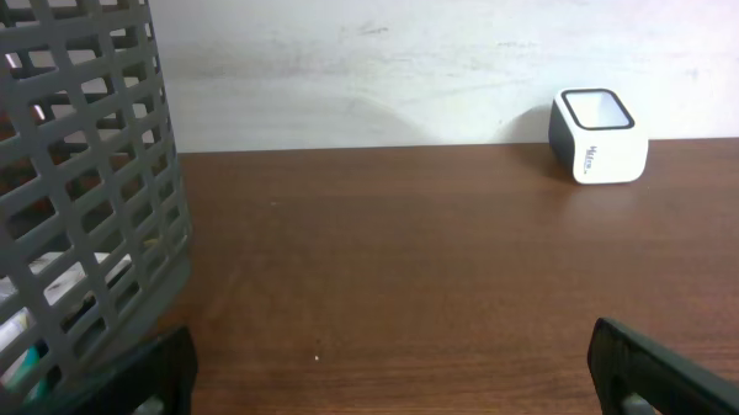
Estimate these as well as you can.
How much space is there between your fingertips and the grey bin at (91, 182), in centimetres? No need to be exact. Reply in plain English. It's 25 cm.
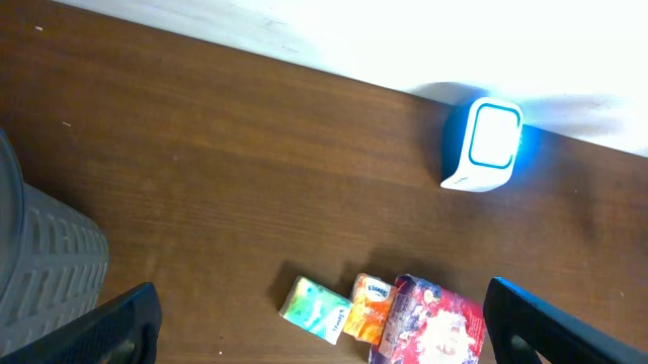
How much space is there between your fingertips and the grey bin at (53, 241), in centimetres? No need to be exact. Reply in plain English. It's 22 cm.
